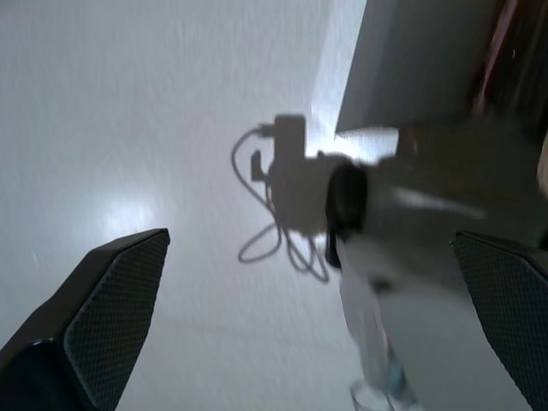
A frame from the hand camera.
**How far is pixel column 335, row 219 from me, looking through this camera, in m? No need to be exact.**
About 0.61 m from the camera.

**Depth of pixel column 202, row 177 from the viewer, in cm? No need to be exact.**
Somewhere near 63 cm.

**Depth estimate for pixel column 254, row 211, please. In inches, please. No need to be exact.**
I'd estimate 25 in.

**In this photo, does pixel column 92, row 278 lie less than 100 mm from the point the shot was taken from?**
Yes.

